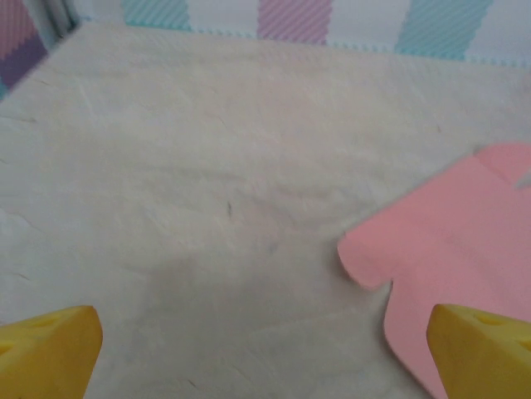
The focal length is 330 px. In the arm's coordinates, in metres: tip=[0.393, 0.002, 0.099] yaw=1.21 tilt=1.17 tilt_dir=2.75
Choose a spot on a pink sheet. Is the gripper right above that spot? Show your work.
Pink sheet: pixel (452, 243)
Going straight down, the gripper lands at: (250, 390)
Gap right in the image ~ 0.136 m
Gap up in the image ~ 0.088 m
Image right, in the arm's axes = (cos(yaw), sin(yaw)) = (cos(1.21), sin(1.21)) = (0.353, 0.936)
Image up, in the arm's axes = (-sin(yaw), cos(yaw)) = (-0.936, 0.353)
Move = gap right * image right + gap up * image up = 0.136 * (0.353, 0.936) + 0.088 * (-0.936, 0.353) = (-0.034, 0.158) m
New position = tip + move = (0.393, 0.002) + (-0.034, 0.158) = (0.359, 0.160) m
Distance to move = sqrt((-0.034)**2 + 0.158**2) = 0.162 m
Lined up (within 0.02 m)? 0.162 >= 0.02, so no
